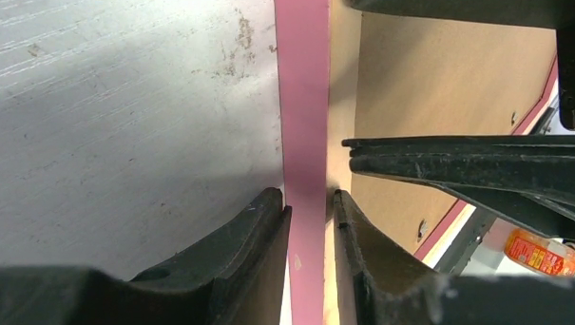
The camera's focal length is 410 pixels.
point (251, 180) range from camera	142 millimetres
distance from point (121, 142) to point (183, 275)	41 millimetres
point (121, 142) depth	100 millimetres
distance from camera to point (217, 5)	103 millimetres
measured distance point (459, 236) to point (251, 180)	395 millimetres
larger camera distance point (183, 275) or point (374, 209)	Point (374, 209)
